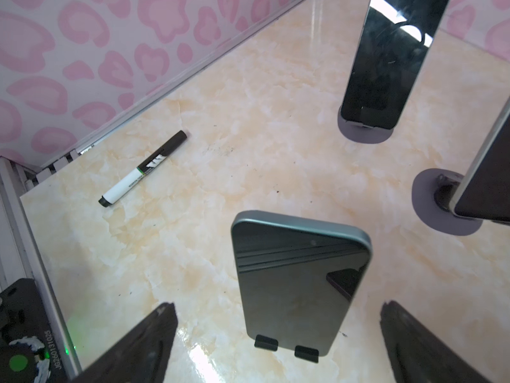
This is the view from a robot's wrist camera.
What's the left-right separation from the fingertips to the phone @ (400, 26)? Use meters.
right by 0.125 m

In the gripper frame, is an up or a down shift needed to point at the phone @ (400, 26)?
up

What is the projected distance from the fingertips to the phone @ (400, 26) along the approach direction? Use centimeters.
~20.5 cm

